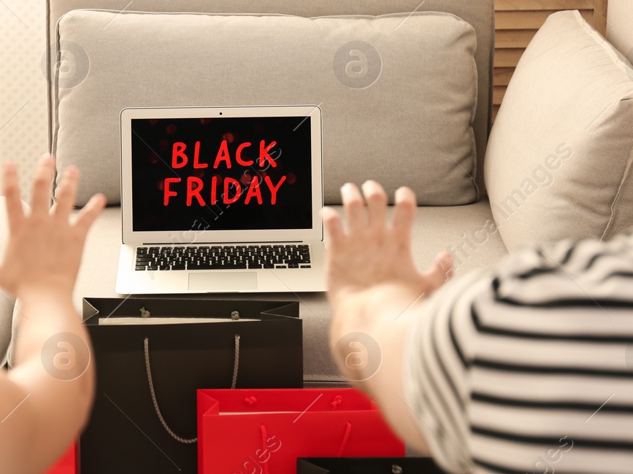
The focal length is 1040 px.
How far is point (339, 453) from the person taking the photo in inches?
56.6

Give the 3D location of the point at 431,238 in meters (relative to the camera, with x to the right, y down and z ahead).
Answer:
(0.21, 0.00, 1.94)

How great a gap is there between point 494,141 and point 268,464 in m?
0.94

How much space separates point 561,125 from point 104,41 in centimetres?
88

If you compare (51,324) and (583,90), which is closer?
(51,324)

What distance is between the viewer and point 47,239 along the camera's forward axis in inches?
32.5

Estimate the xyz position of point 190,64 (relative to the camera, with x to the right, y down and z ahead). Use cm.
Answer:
(-25, -34, 202)

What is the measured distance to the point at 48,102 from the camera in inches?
87.2

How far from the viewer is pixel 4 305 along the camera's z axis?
1715mm

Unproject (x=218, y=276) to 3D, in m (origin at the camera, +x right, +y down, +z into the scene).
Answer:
(-0.17, 0.07, 1.75)

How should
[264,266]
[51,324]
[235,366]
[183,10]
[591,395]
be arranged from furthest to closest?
1. [183,10]
2. [264,266]
3. [235,366]
4. [51,324]
5. [591,395]

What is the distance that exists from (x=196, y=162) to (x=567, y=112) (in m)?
0.64

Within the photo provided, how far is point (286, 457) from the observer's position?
1.43 metres

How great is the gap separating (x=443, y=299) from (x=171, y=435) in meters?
0.90

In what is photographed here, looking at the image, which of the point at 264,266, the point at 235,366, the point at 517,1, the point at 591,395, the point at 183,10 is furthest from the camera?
the point at 517,1

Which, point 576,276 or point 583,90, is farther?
point 583,90

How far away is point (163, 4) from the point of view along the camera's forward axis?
84.4 inches

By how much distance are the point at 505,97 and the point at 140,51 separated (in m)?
0.74

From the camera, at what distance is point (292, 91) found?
6.70 feet

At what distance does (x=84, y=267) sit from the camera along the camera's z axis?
1817mm

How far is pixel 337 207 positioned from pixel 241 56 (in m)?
0.36

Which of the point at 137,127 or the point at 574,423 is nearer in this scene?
the point at 574,423

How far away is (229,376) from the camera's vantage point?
1513mm
